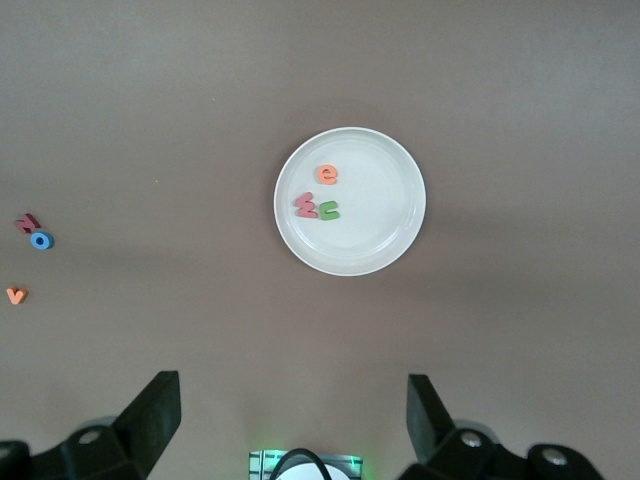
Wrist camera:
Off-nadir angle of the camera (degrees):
18
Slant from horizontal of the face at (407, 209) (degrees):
28
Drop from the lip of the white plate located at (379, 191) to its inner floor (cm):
2
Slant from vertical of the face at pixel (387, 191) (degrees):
86
